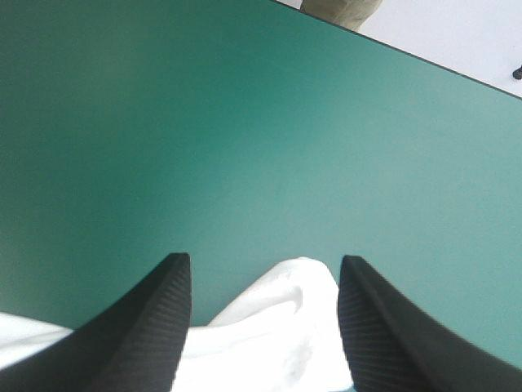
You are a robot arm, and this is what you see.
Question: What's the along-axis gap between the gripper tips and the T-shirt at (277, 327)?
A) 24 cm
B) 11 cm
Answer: B)

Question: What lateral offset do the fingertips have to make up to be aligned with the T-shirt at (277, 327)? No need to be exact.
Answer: 1 cm to the right

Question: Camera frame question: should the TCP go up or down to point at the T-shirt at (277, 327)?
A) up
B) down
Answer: B)

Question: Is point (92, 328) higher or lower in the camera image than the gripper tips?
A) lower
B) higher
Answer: A)

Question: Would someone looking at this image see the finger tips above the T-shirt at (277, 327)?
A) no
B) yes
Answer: B)

